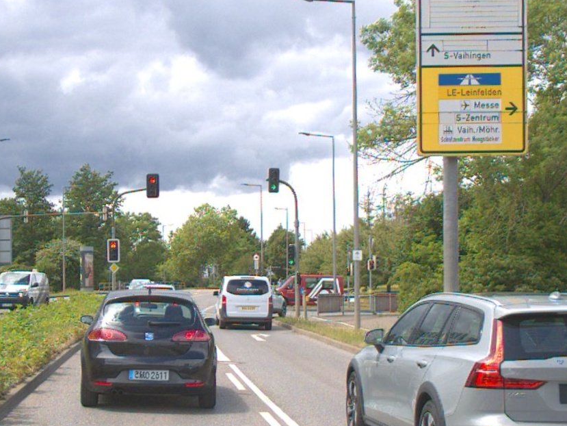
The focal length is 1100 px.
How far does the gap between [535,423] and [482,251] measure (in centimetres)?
3231

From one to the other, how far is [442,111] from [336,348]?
6.84 m

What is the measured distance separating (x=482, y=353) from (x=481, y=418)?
49 centimetres

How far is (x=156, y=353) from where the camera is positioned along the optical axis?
42.5 ft

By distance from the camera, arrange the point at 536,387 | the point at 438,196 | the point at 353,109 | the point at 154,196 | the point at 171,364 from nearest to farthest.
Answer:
the point at 536,387 < the point at 171,364 < the point at 353,109 < the point at 438,196 < the point at 154,196

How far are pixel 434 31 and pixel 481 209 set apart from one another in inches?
731

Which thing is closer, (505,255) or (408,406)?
(408,406)

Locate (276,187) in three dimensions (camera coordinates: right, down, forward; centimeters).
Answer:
(-32, -102, 4666)

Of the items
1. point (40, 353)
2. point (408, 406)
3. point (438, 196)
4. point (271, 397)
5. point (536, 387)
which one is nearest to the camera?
point (536, 387)

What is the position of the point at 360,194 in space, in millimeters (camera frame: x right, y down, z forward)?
(2379, -527, 34934)

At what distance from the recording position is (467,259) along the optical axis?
40.5 metres

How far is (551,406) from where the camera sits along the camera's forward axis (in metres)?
7.56

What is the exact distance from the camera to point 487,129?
77.1 ft

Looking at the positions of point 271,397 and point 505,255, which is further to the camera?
point 505,255

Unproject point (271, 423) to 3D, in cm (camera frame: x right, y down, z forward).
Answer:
(-14, 227, 1246)

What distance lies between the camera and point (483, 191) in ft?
136

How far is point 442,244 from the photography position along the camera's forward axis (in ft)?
144

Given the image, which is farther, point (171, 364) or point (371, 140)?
point (371, 140)

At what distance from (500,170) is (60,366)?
66.3 feet

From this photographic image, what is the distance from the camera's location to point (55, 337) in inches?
887

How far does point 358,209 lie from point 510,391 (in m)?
27.3

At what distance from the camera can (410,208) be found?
48.7 meters

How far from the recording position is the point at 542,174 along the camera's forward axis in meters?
41.0
